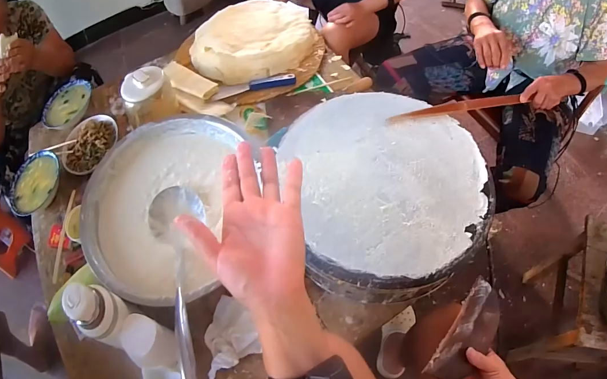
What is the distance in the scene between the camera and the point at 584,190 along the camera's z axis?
1187mm

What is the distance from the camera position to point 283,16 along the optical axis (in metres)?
0.96

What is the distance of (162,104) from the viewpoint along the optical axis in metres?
0.70

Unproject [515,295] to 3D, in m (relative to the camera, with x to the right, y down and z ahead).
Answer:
(0.703, 0.378, 1.011)

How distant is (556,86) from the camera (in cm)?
62.7

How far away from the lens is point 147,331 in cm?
46.2

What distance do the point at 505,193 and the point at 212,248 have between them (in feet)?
2.57

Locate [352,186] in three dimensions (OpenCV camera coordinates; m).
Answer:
(0.076, -0.004, 0.541)

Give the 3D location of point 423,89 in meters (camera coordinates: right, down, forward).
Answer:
(0.330, -0.286, 0.927)

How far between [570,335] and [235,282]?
76.3cm

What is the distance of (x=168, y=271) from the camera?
0.55 m

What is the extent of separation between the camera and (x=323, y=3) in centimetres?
131.0

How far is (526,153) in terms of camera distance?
0.77m

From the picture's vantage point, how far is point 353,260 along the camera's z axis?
48.4 centimetres

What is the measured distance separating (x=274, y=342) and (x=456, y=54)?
0.91m
